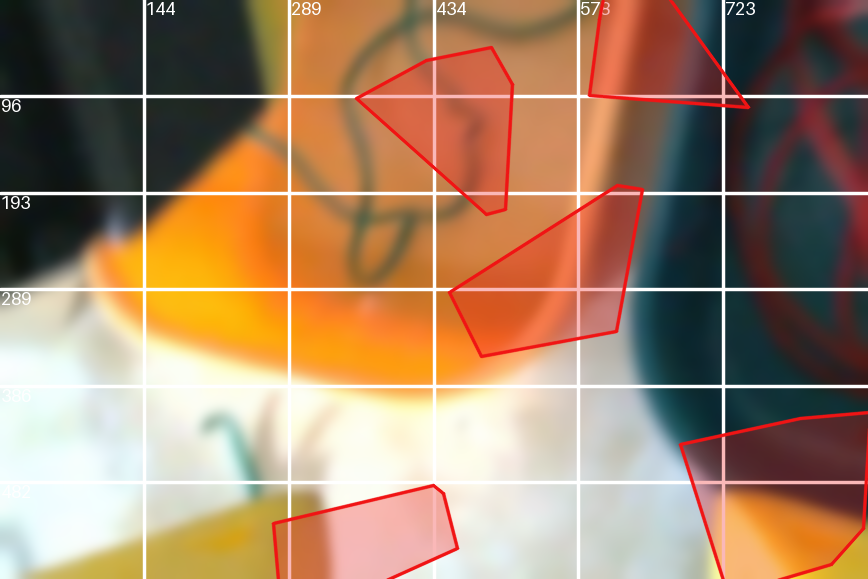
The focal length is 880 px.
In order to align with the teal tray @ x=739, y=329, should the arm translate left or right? Right
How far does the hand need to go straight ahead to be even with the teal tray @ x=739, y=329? ~0.158 m
